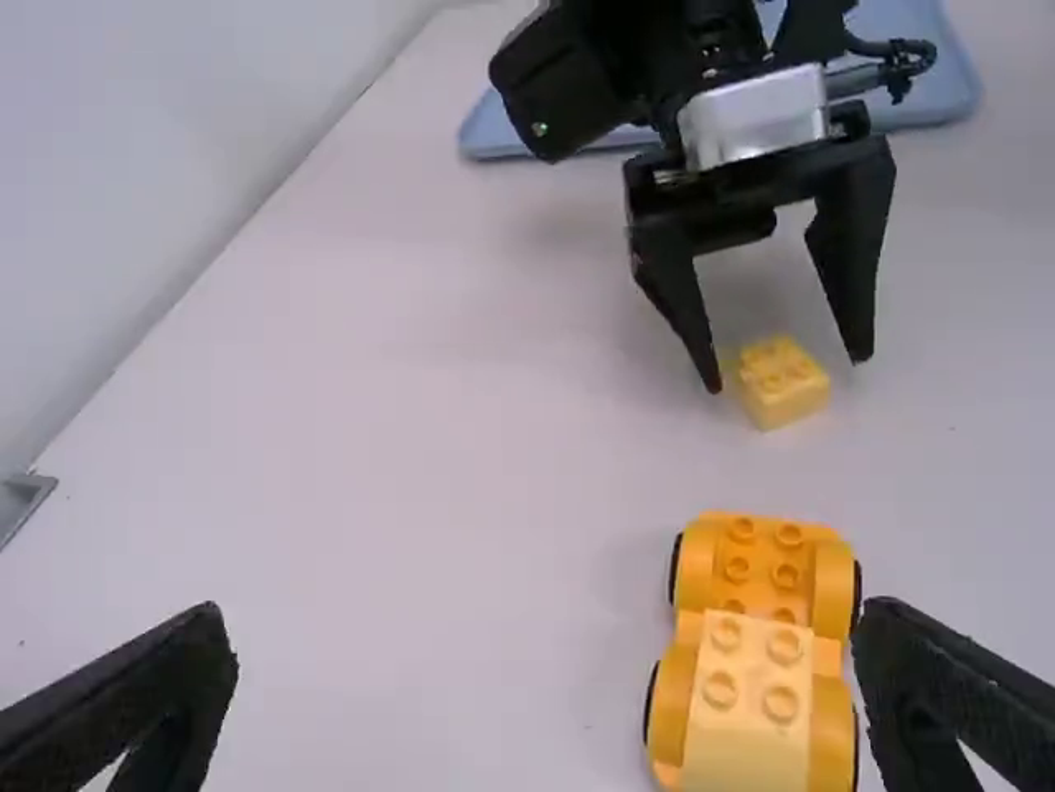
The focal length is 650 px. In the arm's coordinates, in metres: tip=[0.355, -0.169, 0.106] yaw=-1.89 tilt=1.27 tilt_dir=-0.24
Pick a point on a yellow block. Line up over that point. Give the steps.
Yellow block: pixel (782, 386)
Spot straight below the gripper: below the image
Error right in the image ~ 0.075 m
Error up in the image ~ 0.159 m
Image right, in the arm's axes = (cos(yaw), sin(yaw)) = (cos(-1.89), sin(-1.89)) = (-0.314, -0.949)
Image up, in the arm's axes = (-sin(yaw), cos(yaw)) = (0.949, -0.314)
Move = error right * image right + error up * image up = 0.075 * (-0.314, -0.949) + 0.159 * (0.949, -0.314) = (0.127, -0.121) m
New position = tip + move = (0.355, -0.169) + (0.127, -0.121) = (0.482, -0.290) m
Distance to move = sqrt(0.127**2 + (-0.121)**2) = 0.175 m
Lined up before the move (within 0.02 m)? 0.175 >= 0.02, so no
